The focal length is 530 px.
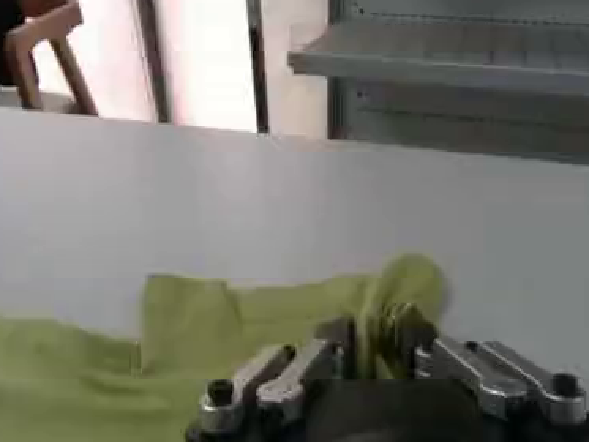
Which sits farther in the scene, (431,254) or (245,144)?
(245,144)

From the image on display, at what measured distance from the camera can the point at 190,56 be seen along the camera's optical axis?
174.3 cm

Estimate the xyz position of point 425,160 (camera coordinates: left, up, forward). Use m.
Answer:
(-0.097, 0.045, 0.378)

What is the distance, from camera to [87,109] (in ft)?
5.09

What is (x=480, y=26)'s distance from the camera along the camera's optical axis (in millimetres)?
1087

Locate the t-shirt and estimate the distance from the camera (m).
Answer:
[408,291], 0.245 m

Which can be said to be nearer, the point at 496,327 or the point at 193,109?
the point at 496,327

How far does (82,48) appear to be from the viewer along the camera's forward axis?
1915mm

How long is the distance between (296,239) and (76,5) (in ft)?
4.85

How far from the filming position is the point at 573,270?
0.25 m

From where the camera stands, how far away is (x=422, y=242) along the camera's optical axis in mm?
284

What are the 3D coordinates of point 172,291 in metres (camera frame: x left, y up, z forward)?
(0.057, -0.034, 0.259)

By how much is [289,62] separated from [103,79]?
3.885ft

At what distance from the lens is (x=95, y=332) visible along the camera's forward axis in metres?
0.24

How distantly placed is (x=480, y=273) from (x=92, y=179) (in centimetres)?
26.8

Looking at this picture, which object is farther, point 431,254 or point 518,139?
point 518,139

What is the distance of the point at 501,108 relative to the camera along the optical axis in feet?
3.94

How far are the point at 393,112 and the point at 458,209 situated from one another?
103.9 cm
